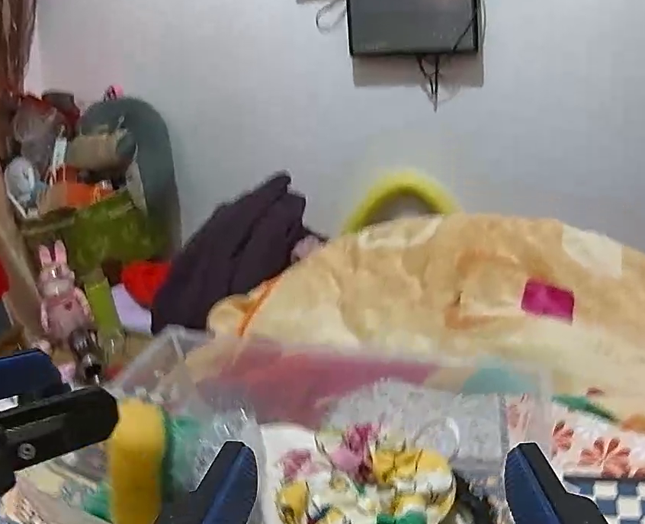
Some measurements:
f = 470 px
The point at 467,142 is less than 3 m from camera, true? yep
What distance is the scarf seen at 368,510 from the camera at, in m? about 0.16 m
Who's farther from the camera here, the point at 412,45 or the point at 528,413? the point at 412,45
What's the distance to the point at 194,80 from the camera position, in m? about 1.66 m
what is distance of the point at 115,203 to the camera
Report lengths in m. about 1.60 m
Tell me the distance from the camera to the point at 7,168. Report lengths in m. about 1.66 m
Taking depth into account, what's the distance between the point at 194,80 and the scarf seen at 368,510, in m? about 1.77 m
